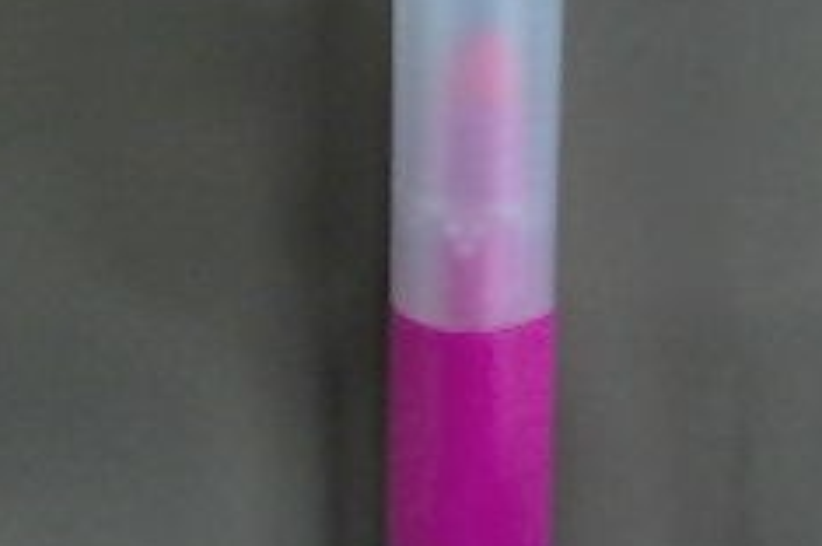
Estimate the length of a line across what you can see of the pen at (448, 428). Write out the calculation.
True span ≈ 1.5 cm
Opposite edges: (389, 428), (550, 430)
Span in pixels = √((550 - 389)² + (430 - 428)²) = 161 px
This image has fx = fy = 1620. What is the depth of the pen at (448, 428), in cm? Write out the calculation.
Distance = focal length · true span / span in pixels = 1620 · 1.5 / 161 = 15.1 cm
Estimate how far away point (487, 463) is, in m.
0.15
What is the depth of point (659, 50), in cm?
15.9
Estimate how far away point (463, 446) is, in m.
0.15
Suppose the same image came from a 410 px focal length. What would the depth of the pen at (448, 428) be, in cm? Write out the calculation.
Distance = focal length · true span / span in pixels = 410 · 1.5 / 161 = 3.8 cm
